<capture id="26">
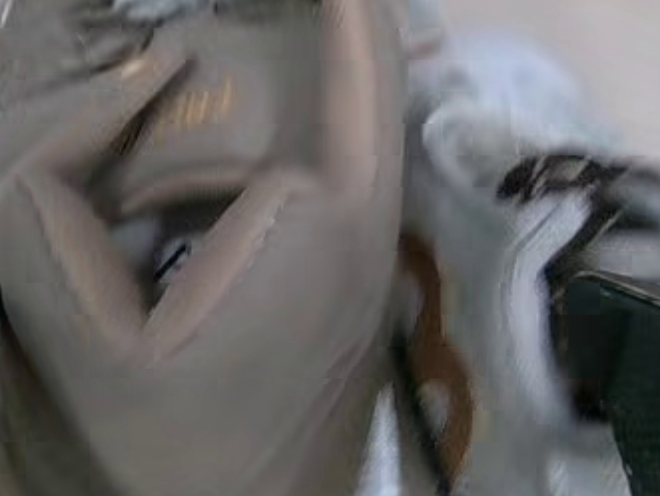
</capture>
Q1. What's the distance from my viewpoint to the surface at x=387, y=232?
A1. 0.098 metres.

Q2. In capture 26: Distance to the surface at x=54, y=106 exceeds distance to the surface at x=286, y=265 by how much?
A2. 0.038 metres.

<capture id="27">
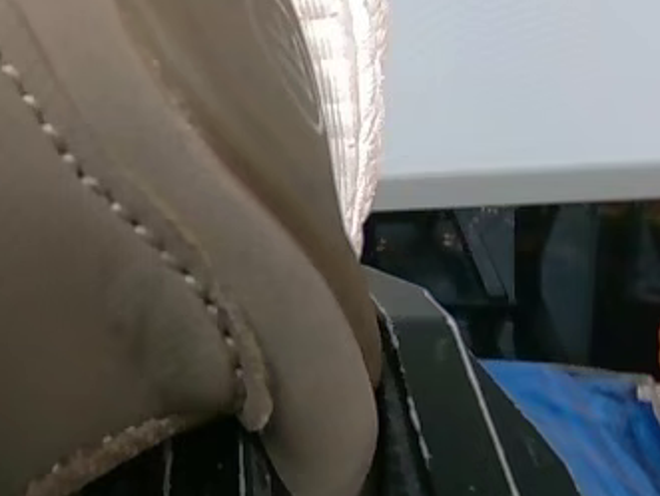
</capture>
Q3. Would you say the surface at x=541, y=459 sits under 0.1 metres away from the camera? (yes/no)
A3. Yes.

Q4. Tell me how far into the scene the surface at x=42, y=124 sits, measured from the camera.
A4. 0.051 metres.

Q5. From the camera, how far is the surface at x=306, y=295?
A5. 0.061 metres.

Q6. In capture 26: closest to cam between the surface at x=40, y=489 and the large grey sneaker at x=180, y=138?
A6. The surface at x=40, y=489.

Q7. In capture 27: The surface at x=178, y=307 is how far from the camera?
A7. 0.056 metres.

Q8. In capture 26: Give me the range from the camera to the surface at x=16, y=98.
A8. 0.128 metres.

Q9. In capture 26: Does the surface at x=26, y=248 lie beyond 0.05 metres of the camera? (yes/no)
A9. Yes.

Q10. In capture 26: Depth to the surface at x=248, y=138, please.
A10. 0.115 metres.

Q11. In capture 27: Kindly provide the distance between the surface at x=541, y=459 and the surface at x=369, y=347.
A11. 0.016 metres.

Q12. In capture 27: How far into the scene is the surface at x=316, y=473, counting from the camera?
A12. 0.066 metres.

